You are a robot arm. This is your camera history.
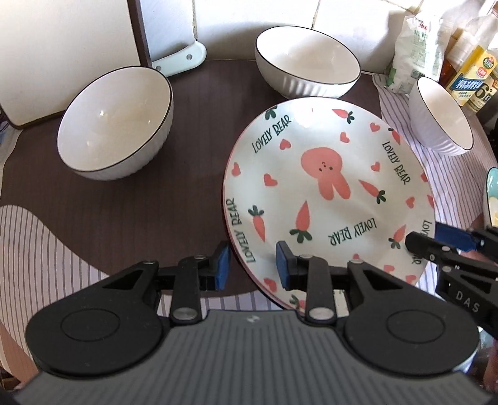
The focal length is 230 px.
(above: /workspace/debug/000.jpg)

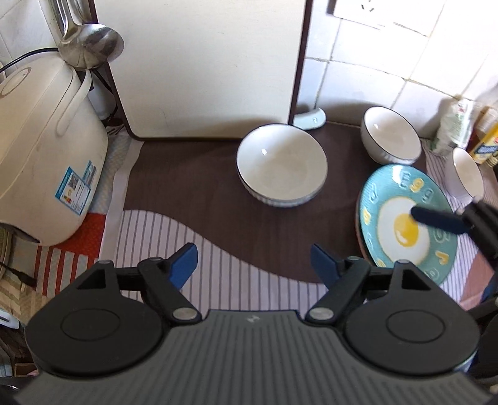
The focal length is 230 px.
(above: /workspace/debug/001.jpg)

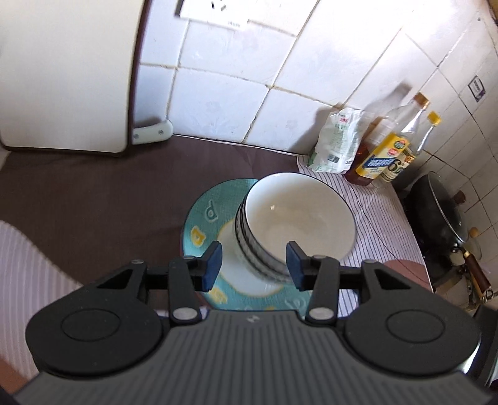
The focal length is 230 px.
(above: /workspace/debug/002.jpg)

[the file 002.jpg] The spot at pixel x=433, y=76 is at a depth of 12.9 in.
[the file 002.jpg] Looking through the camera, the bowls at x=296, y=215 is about 9.8 in away.
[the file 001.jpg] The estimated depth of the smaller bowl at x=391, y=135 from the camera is 14.1 in.
